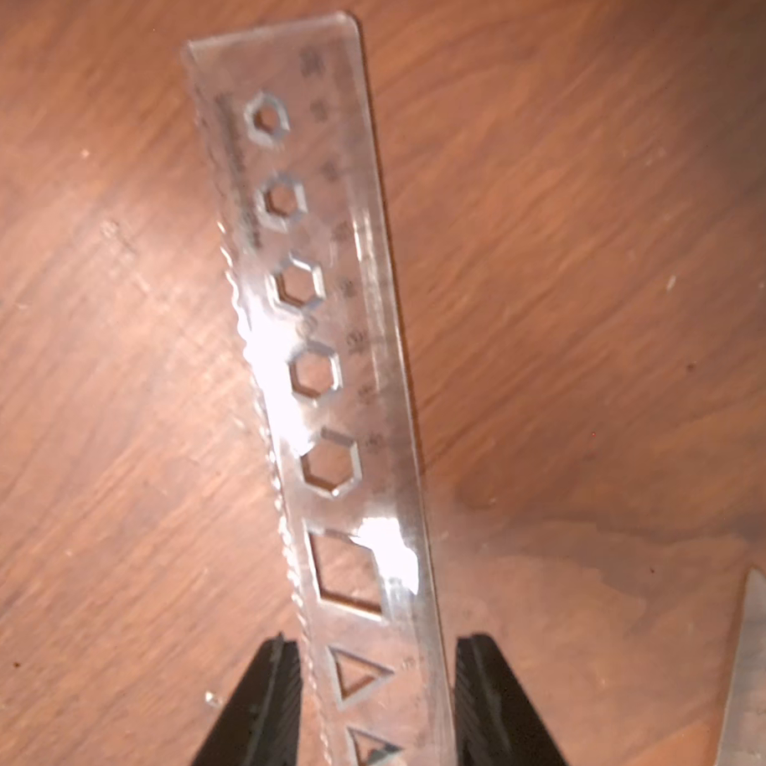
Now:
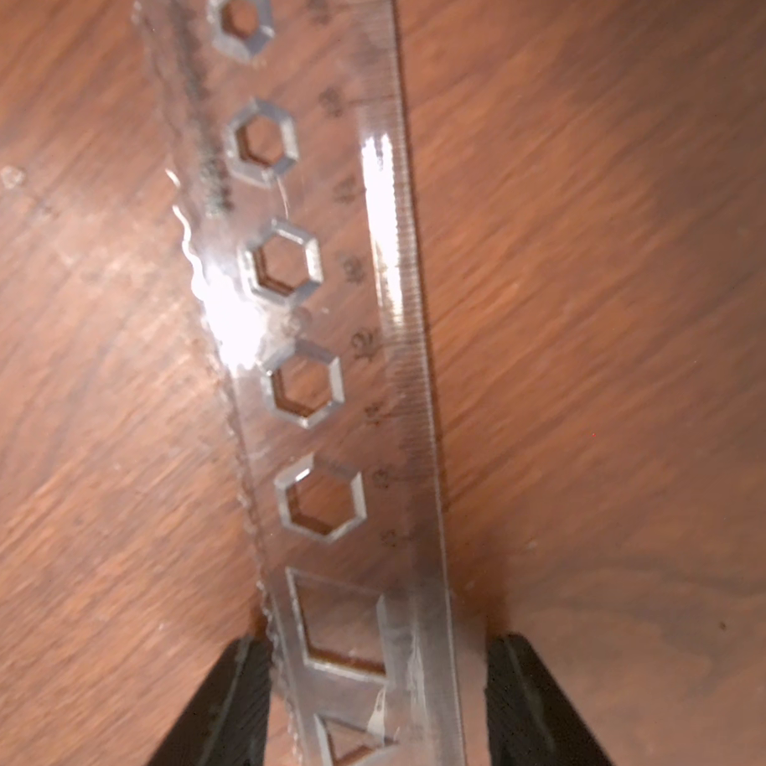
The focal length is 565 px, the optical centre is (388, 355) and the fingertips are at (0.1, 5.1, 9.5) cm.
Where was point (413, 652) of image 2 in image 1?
[402, 595]
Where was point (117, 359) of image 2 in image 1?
[178, 358]
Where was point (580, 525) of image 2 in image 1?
[528, 484]
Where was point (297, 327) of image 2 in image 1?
[307, 330]
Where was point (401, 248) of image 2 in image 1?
[381, 272]
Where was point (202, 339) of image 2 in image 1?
[239, 341]
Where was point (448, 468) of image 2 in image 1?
[423, 438]
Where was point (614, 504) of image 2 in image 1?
[554, 466]
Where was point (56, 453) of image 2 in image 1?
[131, 430]
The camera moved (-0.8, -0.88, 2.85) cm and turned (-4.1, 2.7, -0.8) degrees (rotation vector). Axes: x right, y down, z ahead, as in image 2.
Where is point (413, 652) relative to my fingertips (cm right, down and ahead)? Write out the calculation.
Match in image 1: (402, 595)
Lens distortion: small
Without the rotation = (402, 595) rotated by (4.1, -2.7, 0.8) degrees = (372, 549)
Shift in y = 549 - 652 = -103 px
Pixels from centre = 549 - 355 = 194 px
Depth = (focal length · move down - pixels from centre · move ahead) / shift = (565 · (-0.88) - 194 · 2.85) / (-103) = (-497.2 - 552.9) / (-103) = -1050.1 / (-103) = 10.2 cm
Right of the camera ≈ 0.5 cm
Down from the camera ≈ 5.0 cm
From the fingertips = (right, down, depth) - fingertips = (0.5, 5.0, 10.2) - (0.1, 5.1, 9.5) = (0.4, -0.1, 0.7) cm
Would the fingertips close on that exact spot? maybe
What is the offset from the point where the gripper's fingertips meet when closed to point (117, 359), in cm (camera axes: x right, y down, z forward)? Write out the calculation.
Match in image 1: (178, 358)
Lens distortion: small
Without the rotation = (178, 358) rotated by (4.1, -2.7, 0.8) degrees = (147, 314)
Shift in y = 314 - 359 = -45 px
Pixels from centre = 314 - 355 = -41 px
Depth = (focal length · move down - pixels from centre · move ahead) / shift = (565 · (-0.88) - (-41) · 2.85) / (-45) = (-497.2 - (-116.85)) / (-45) = -380.35 / (-45) = 8.5 cm
Right of the camera = (x - centre x) · depth / focal length = (117 - 388) · 8.5 / 565 = -4.1 cm
Down from the camera = (y - centre y) · depth / focal length = (359 - 355) · 8.5 / 565 = 0.1 cm
From the fingertips = (right, down, depth) - fingertips = (-4.1, 0.1, 8.5) - (0.1, 5.1, 9.5) = (-4.2, -5.0, -1.0) cm
Would the fingertips close on that exact spot? no
